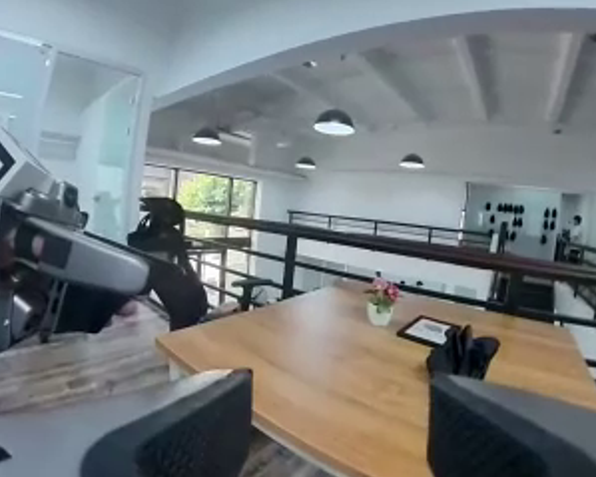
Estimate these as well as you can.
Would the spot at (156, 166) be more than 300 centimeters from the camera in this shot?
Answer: yep
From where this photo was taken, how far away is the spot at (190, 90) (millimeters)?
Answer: 2740 millimeters
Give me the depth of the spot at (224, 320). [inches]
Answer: 34.1 inches
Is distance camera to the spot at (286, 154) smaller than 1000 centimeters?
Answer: yep
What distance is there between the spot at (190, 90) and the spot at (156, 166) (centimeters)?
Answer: 321.5 centimeters
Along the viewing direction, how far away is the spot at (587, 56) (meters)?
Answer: 2.383 meters
